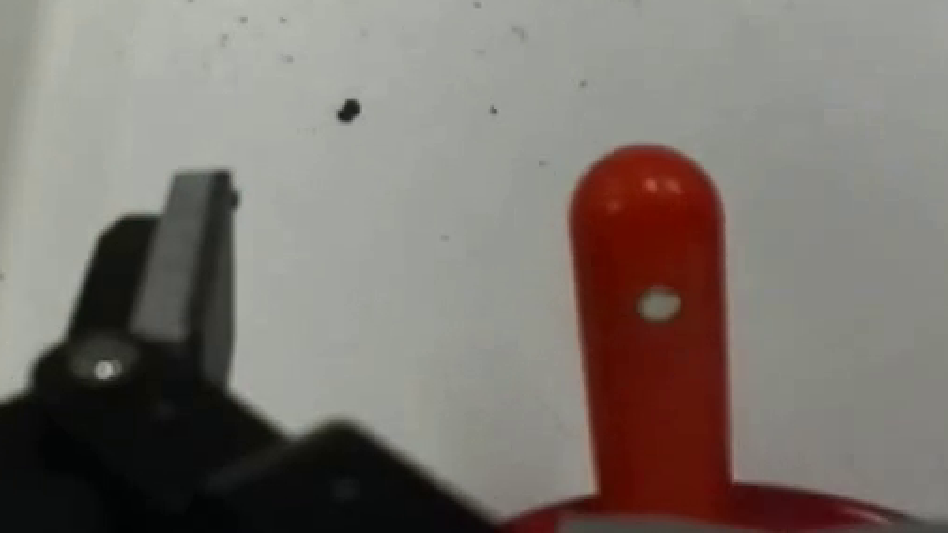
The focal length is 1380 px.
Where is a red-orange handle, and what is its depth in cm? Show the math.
Position in the image: (648, 244)
Edges: (580, 337), (726, 330)
Apparent size = √((726 - 580)² + (337 - 330)²) = 146 px
True size ≈ 1.7 cm
Depth = focal length · true size / apparent size = 1380 · 1.7 / 146 = 16.1 cm
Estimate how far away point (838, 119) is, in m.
0.246
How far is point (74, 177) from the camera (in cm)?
25.0
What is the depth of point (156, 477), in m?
0.101
